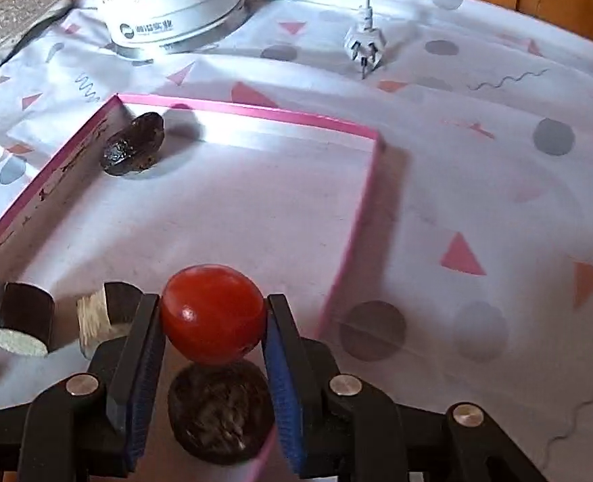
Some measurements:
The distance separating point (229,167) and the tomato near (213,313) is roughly 15.5 centimeters.
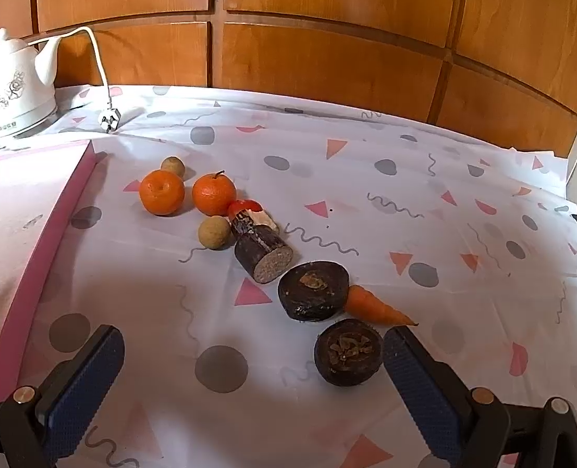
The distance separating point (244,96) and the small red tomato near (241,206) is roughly 29.0 centimeters.
